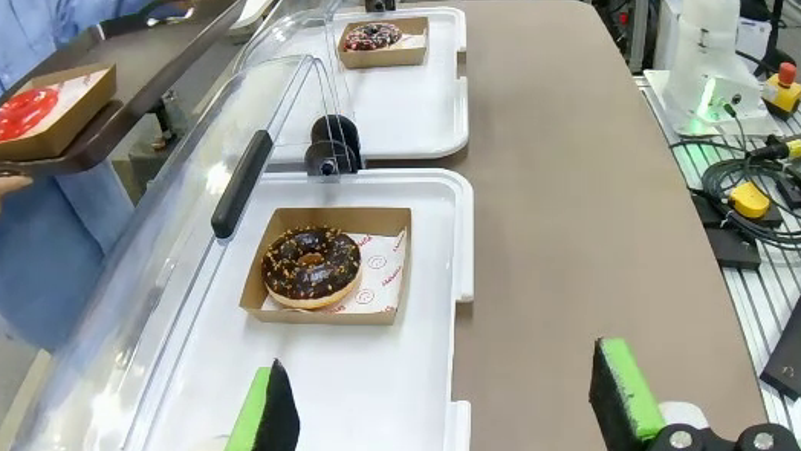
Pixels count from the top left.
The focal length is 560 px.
required jaw opening for the glazed chocolate donut located at x=309, y=268:
8.9 cm.
the glazed chocolate donut located at x=309, y=268 camera depth:
49.8 cm.
